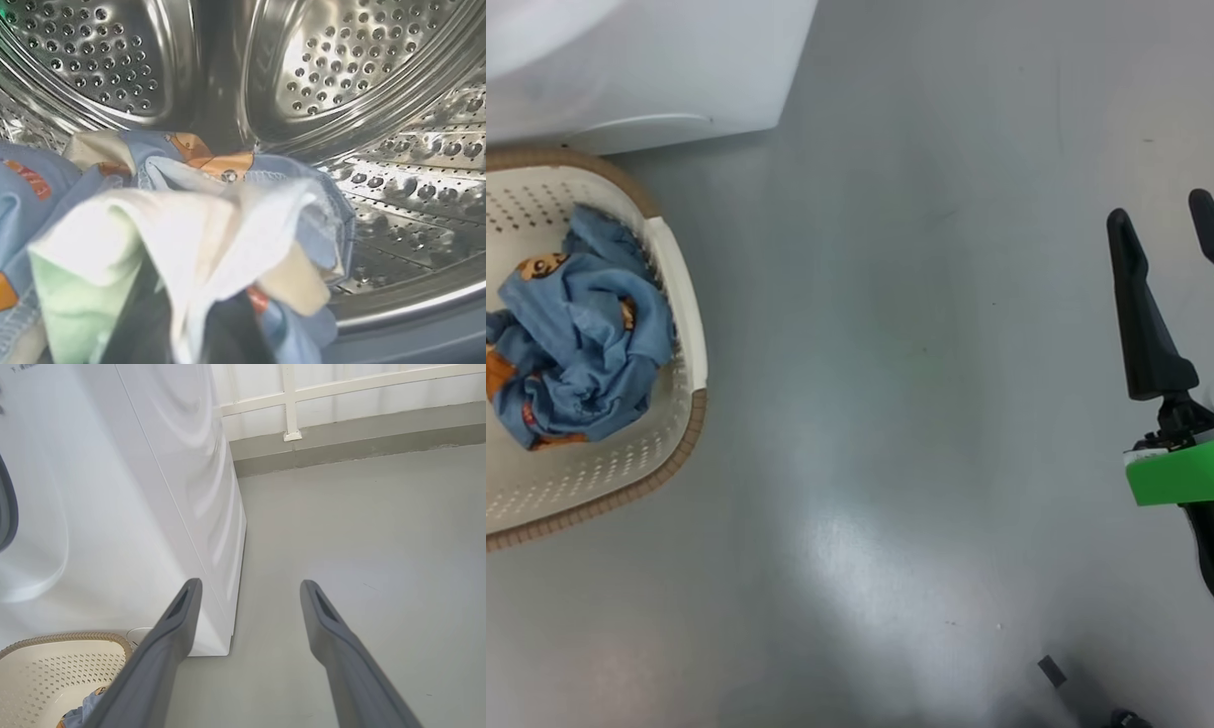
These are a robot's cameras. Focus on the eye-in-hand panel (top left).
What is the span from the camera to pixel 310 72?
42.3 cm

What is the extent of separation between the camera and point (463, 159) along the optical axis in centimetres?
37.1

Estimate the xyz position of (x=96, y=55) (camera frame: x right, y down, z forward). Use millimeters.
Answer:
(-138, -119, 402)

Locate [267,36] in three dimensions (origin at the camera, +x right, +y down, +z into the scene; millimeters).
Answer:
(20, -126, 384)

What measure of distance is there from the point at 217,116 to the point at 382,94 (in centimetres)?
15.9

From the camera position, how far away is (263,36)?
0.383m

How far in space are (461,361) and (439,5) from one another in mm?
331

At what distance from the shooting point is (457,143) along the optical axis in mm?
382

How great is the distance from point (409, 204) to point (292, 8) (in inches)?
7.44

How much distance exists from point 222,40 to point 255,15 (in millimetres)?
37

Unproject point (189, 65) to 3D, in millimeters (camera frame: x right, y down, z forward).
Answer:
(-50, -107, 407)

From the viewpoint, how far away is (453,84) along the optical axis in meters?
0.410

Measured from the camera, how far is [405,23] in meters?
0.406

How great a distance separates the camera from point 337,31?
0.405 metres

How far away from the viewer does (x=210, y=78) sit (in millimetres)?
412

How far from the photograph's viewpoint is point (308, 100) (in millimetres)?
439
